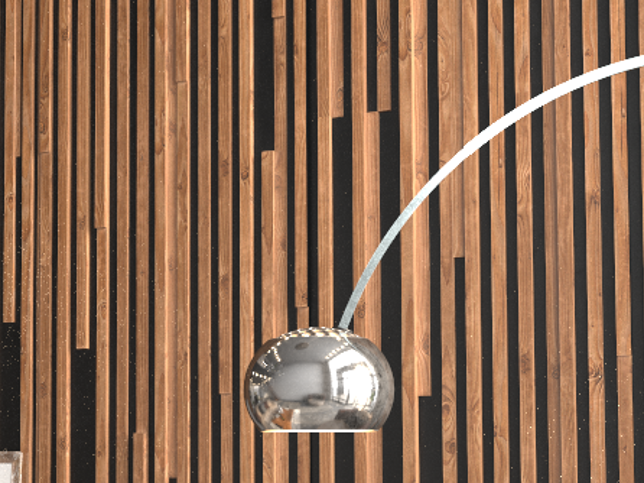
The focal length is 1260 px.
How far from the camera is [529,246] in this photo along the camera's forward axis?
4.21 m

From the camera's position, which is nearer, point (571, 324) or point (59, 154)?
point (571, 324)

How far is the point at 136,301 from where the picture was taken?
15.4ft

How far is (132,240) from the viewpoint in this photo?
4.73 m

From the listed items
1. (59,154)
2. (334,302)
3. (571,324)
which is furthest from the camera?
(59,154)

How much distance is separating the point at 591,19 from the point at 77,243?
77.7 inches

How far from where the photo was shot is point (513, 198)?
428 cm

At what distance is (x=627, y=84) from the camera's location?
4.22m

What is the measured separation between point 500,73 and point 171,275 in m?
1.34

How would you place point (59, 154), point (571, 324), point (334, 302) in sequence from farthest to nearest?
point (59, 154) > point (334, 302) > point (571, 324)

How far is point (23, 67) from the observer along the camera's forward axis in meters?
4.99

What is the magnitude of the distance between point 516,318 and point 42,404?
181cm

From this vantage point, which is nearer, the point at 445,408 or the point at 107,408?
the point at 445,408

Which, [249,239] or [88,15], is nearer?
[249,239]

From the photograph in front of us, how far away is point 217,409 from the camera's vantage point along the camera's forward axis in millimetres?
4510

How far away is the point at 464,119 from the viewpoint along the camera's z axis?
14.3ft

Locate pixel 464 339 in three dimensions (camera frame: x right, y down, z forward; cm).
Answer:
(47, 33, 426)

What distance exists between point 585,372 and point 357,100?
120cm

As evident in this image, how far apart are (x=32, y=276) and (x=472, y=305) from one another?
173cm

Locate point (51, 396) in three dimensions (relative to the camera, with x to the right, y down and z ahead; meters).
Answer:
(-1.04, 0.59, 4.75)

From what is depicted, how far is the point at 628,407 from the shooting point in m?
4.04

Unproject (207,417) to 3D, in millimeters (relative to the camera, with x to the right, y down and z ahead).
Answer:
(-410, 629, 4504)

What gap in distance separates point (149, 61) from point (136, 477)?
5.12 feet
